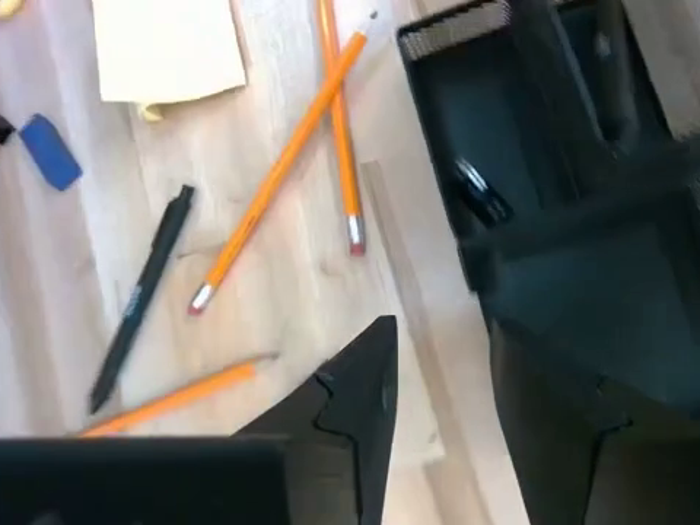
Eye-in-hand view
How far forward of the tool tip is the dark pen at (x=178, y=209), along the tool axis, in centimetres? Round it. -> 17 centimetres
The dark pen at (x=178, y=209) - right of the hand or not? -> No
